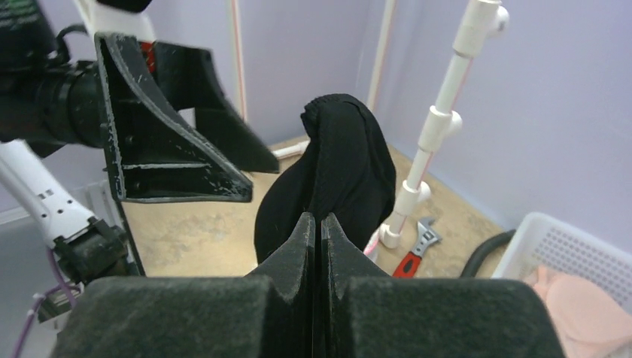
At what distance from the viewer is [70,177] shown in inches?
28.51

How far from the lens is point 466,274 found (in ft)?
2.023

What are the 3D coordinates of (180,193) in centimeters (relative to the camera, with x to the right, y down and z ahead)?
(-8.6, 0.9, 20.7)

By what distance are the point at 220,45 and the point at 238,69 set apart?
11.7 cm

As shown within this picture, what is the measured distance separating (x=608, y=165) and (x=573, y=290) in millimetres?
234

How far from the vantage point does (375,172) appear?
0.174m

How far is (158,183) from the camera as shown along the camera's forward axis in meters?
0.207

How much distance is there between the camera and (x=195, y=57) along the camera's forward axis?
261 mm

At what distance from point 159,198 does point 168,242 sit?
505mm

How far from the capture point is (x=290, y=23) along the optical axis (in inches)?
31.30

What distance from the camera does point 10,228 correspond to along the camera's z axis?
663 millimetres

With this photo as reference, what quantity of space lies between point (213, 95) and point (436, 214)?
63.4 cm

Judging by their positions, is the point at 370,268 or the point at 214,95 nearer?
the point at 370,268

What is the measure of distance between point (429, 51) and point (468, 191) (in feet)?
1.174

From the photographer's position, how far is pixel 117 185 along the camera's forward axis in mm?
198

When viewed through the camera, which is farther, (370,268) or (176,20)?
(176,20)

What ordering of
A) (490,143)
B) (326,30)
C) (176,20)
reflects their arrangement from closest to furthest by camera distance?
(176,20) < (490,143) < (326,30)

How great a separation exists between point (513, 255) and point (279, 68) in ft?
2.206

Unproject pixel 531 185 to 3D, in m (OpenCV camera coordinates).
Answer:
(0.455, 0.014, 0.676)

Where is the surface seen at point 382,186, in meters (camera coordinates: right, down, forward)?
(0.036, 0.004, 0.178)

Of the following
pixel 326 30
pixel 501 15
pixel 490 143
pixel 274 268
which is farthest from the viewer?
pixel 326 30

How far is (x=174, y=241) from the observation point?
66.0 centimetres

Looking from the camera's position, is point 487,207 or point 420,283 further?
point 487,207
